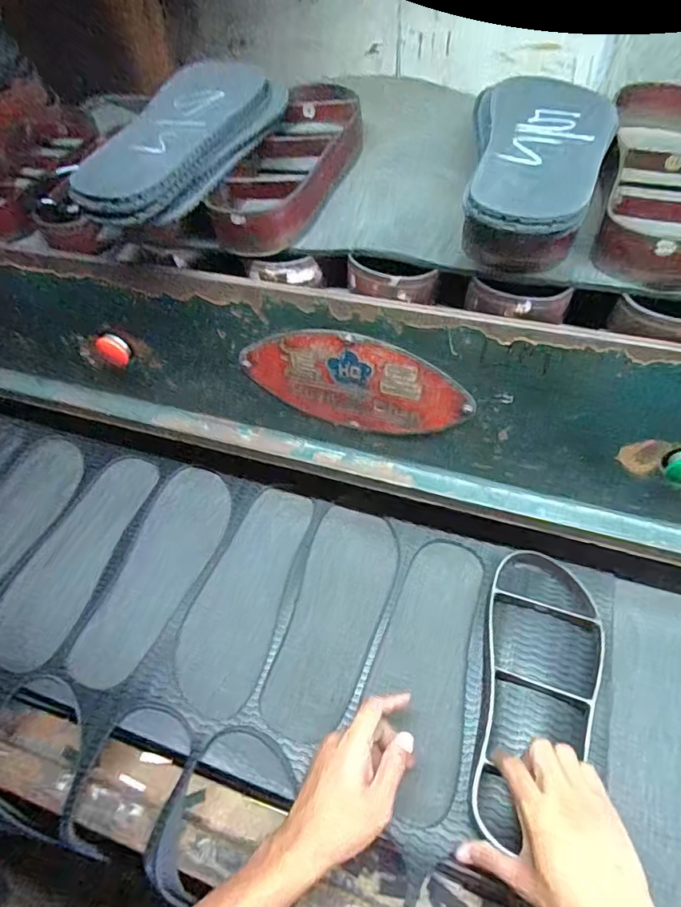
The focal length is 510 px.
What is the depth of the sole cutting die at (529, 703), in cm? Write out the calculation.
Opposite edges: (541, 553), (513, 854)
Real size ~ 30.1 cm
Size in pixels = sqrt((541 - 513)**2 + (854 - 553)**2) = 302 px
Depth = focal length * real size / size in pixels = 510 * 30.1 / 302 = 50.8 cm
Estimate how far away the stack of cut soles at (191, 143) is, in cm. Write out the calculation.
Opposite edges: (98, 223), (259, 69)
Real size ~ 20.0 cm
Size in pixels = sqrt((259 - 98)**2 + (223 - 69)**2) = 223 px
Depth = focal length * real size / size in pixels = 510 * 20.0 / 223 = 45.7 cm
